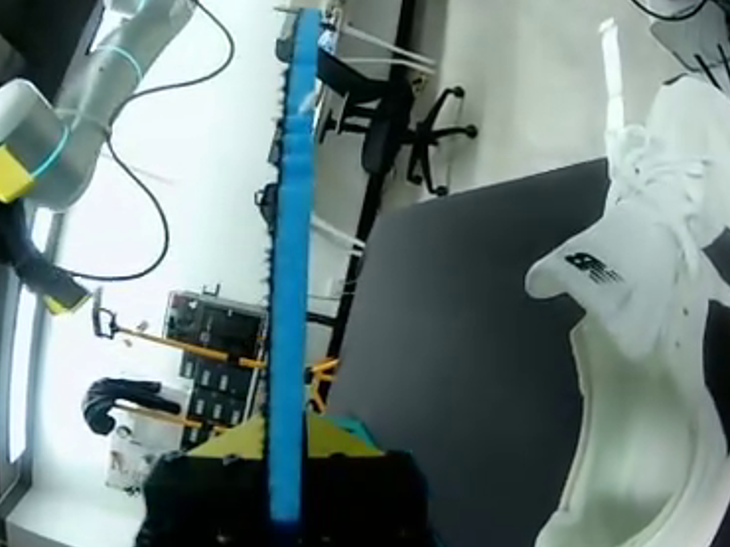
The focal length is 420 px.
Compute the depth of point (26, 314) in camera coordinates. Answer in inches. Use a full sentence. The range from the camera to point (26, 314) is 93.5 inches.
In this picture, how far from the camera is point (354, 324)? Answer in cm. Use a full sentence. Point (354, 324) is at a depth of 89.4 centimeters.
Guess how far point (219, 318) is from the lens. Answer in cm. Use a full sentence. Looking through the camera, point (219, 318) is about 267.9 centimeters away.
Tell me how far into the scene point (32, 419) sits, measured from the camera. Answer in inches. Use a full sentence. In camera coordinates, point (32, 419) has a depth of 104.9 inches.
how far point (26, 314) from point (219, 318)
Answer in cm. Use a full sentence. The actual distance between point (26, 314) and point (219, 318) is close to 158.6 centimeters.
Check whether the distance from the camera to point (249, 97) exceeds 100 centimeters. yes
